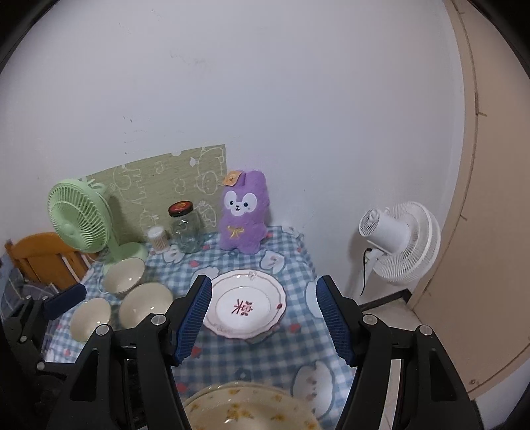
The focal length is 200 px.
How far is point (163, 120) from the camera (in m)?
0.454
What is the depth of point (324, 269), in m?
0.822
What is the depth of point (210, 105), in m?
0.459
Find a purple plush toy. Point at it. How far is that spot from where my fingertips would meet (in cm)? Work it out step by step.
Where the fingertips would meet: at (265, 283), depth ≈ 12.9 cm
Purple plush toy: at (245, 200), depth ≈ 52.1 cm
Ahead = object depth − fingertip depth = 52.1 − 12.9 = 39.2 cm
Right of the fingertips ≈ -4.7 cm
Down from the fingertips ≈ -10.5 cm
Straight-line distance = √(ahead² + right² + down²) = √(39.2² + (-4.7)² + (-10.5)²) = 40.9 cm
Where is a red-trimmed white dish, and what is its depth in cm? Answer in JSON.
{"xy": [247, 305], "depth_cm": 40.4}
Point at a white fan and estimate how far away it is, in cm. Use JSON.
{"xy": [403, 233], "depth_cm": 52.2}
